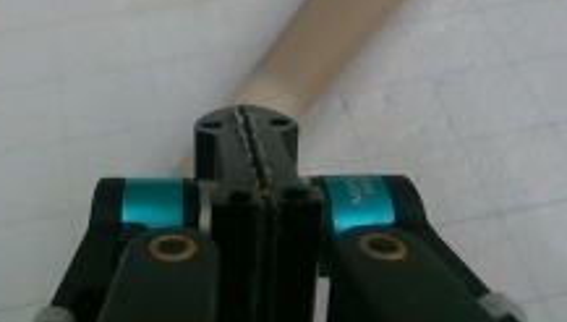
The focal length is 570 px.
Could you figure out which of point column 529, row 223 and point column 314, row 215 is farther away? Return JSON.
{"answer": "point column 529, row 223"}

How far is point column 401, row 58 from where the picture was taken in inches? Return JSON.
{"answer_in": 6.0}

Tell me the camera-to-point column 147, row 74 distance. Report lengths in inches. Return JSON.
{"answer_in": 5.6}

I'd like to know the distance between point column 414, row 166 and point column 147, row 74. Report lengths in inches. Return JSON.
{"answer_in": 2.7}

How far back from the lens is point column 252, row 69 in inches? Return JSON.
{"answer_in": 5.7}

